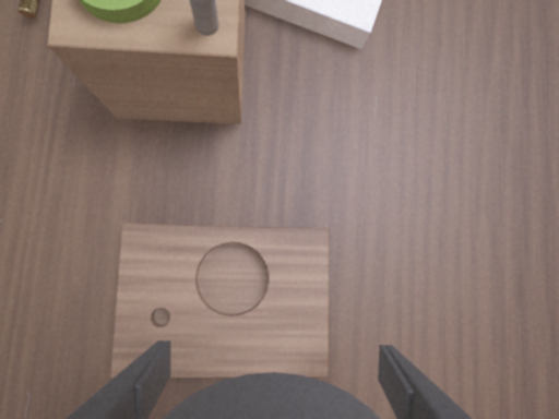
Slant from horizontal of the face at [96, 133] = 0°
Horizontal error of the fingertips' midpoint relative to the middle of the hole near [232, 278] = 3.2 cm
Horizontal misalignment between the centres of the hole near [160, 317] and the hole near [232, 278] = 3.6 cm
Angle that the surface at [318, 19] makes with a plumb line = 1°
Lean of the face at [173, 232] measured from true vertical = 90°
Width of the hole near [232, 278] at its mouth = 3.4 cm
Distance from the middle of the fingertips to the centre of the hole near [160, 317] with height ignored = 5.1 cm
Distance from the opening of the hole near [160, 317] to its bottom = 0.6 cm
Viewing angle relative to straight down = 9°
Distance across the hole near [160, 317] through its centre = 0.9 cm
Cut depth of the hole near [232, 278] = 0.8 cm
